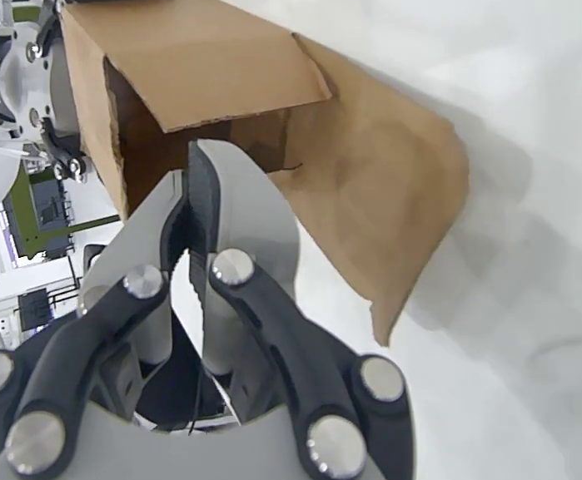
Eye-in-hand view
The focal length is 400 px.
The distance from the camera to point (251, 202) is 10 cm.
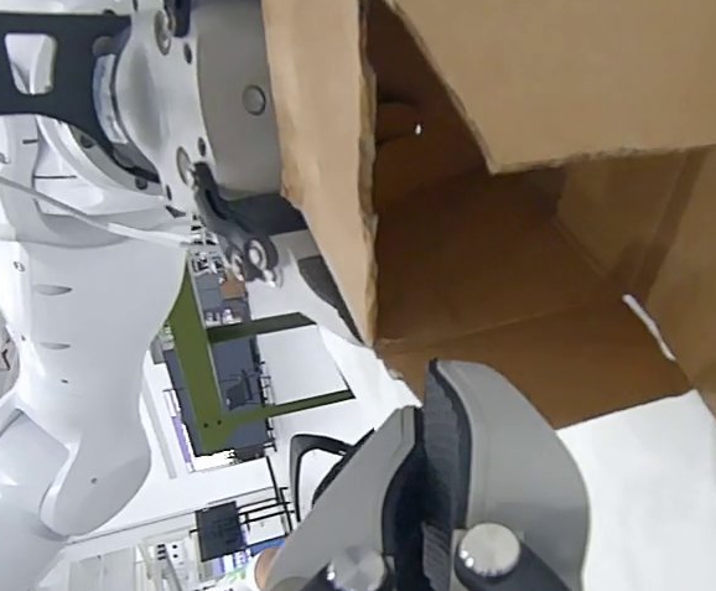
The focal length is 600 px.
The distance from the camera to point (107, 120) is 24 cm.
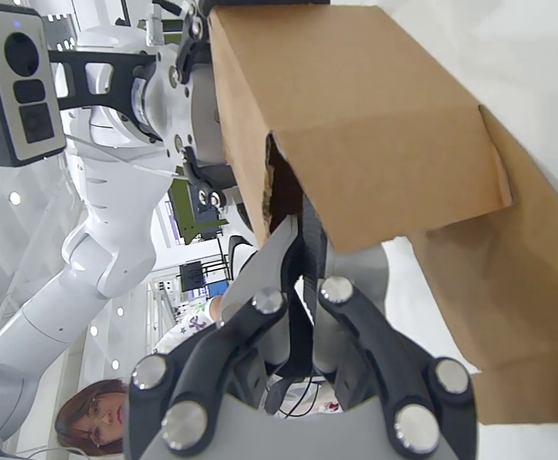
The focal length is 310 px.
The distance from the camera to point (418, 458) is 5 cm.
